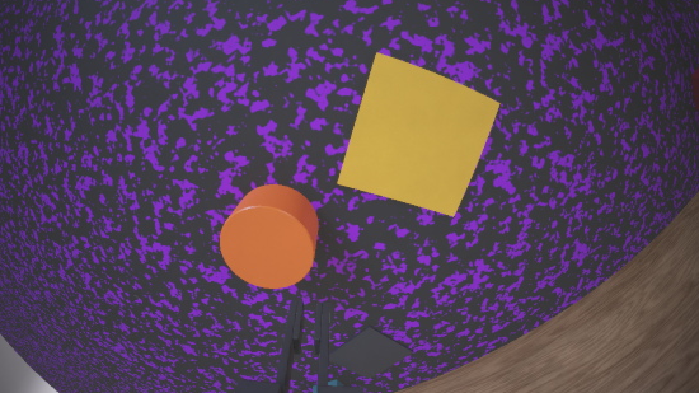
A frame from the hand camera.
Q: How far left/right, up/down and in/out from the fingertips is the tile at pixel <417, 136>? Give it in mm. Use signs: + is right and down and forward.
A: [60, -61, 79]
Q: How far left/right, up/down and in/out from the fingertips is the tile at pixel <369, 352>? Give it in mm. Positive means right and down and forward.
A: [42, 138, 79]
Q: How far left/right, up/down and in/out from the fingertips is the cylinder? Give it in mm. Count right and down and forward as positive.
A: [-26, -10, 47]
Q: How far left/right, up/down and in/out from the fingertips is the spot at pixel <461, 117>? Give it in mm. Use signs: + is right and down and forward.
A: [88, -76, 79]
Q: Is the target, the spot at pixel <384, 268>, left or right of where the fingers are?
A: right
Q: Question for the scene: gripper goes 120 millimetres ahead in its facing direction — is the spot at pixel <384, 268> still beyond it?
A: No.
